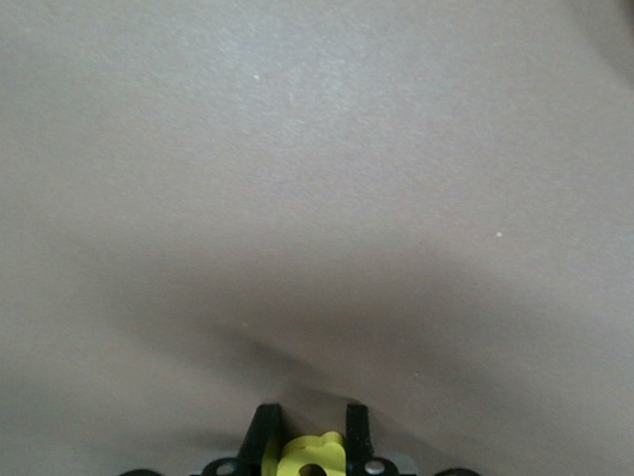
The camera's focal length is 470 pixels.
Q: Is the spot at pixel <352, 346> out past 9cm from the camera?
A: Yes
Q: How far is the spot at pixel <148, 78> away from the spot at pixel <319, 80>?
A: 5.2cm
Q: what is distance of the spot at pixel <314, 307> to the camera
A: 15.1cm
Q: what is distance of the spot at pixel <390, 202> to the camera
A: 14.6cm
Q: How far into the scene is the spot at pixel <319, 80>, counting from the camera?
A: 14.3cm
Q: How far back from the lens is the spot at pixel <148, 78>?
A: 14.5cm
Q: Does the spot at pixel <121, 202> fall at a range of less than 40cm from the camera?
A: Yes
